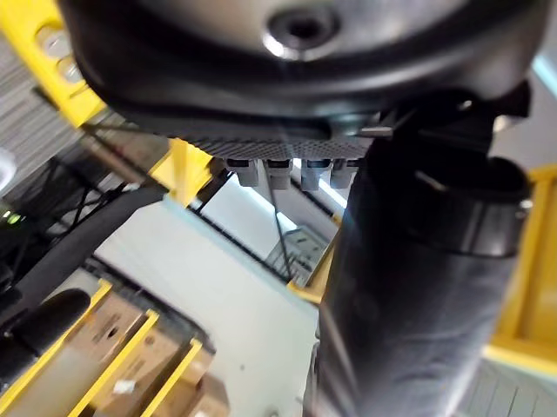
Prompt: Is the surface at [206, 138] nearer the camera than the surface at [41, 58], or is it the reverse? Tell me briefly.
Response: Should be the surface at [206, 138].

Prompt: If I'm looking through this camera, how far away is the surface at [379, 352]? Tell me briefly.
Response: Approximately 5.4cm.

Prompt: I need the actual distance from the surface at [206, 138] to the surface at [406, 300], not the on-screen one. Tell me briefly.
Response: Looks like 5.4cm.

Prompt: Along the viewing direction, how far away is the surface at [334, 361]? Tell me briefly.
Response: About 6.4cm.

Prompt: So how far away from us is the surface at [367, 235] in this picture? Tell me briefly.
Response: Around 5.1cm.

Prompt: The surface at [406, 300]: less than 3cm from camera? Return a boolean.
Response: False

